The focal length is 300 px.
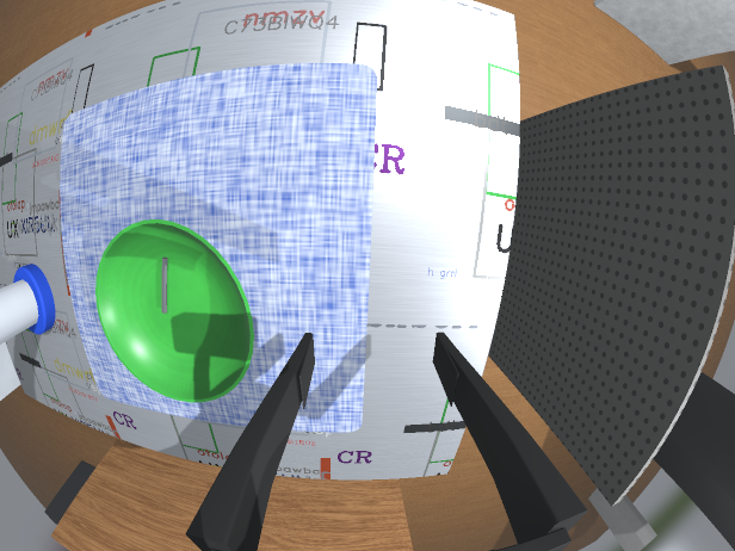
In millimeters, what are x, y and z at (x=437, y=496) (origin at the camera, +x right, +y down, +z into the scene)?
(384, 1192, 1252)

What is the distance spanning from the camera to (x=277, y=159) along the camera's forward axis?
206mm

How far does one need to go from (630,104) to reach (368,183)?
15.54 inches

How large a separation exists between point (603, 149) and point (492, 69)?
0.869 ft

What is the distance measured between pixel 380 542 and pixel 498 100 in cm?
71.1

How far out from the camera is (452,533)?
4.660ft

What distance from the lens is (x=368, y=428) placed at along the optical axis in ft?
0.910

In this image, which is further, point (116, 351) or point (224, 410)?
point (224, 410)

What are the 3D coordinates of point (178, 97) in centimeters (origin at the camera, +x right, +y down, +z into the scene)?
(-15.9, -15.2, 18.2)

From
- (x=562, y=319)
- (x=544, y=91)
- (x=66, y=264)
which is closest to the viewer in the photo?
(x=66, y=264)

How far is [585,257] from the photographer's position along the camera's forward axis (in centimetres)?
36.9

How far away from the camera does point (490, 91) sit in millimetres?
204

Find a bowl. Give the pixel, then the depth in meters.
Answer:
(193, 320), 0.228 meters

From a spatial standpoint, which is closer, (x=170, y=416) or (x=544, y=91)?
(x=170, y=416)

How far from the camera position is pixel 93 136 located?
0.580ft

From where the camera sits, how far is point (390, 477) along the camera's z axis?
0.994 feet

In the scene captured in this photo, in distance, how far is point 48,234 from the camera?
192 millimetres

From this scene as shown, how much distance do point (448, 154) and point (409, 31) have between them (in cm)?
11.5
